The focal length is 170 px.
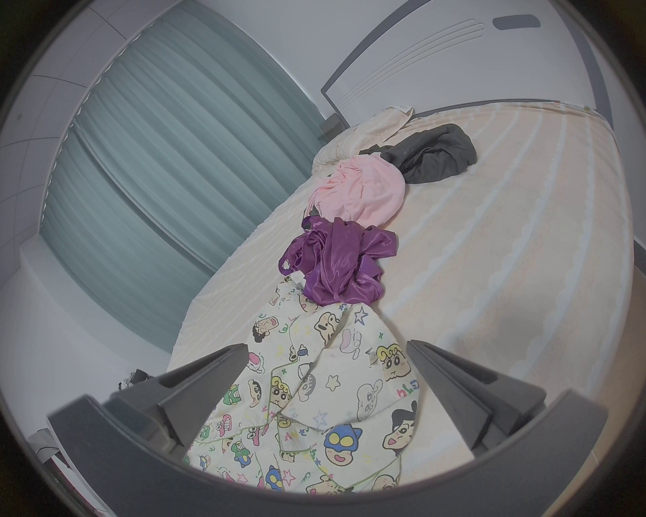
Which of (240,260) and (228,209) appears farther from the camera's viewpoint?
(228,209)

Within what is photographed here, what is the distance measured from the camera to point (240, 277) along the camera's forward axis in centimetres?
72.5

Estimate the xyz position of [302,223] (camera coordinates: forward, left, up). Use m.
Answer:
(0.468, 0.053, 0.095)

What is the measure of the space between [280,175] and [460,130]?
137.0 cm

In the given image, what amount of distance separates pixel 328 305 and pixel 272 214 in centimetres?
104.1

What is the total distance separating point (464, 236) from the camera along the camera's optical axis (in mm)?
201

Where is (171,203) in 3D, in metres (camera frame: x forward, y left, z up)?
(1.172, 1.298, 0.478)

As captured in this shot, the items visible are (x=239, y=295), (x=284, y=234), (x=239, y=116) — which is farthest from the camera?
(x=239, y=116)

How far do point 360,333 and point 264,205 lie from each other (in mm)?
1470

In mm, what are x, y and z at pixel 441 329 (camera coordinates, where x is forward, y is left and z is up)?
(157, -130, -76)

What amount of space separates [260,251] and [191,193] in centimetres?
106.7

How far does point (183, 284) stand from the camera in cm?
147.9

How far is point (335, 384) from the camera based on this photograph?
7.47 inches

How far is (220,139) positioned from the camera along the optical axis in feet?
3.64

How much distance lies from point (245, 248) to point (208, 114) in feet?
3.84

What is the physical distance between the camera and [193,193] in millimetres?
1211

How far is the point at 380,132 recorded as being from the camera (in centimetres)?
65.0

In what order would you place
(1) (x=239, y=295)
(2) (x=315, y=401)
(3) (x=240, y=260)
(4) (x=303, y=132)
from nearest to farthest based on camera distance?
(2) (x=315, y=401) < (1) (x=239, y=295) < (3) (x=240, y=260) < (4) (x=303, y=132)

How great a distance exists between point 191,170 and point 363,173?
150.2cm

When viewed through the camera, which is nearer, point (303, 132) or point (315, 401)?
point (315, 401)

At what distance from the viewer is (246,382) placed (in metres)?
0.26

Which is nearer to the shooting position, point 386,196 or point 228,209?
point 386,196

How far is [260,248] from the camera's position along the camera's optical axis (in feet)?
2.62
